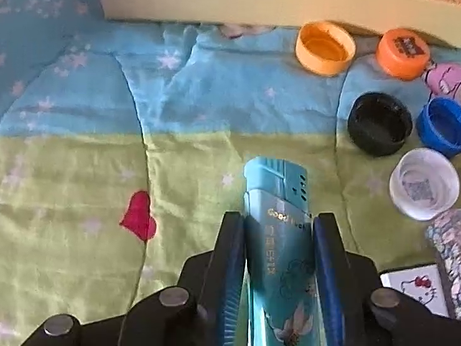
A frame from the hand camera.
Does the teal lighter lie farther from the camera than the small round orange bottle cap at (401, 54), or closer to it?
Closer
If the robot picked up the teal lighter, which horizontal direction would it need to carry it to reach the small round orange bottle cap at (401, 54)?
Right
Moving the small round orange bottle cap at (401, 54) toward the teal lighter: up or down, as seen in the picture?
Down
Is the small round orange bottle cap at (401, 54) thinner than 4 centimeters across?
Yes
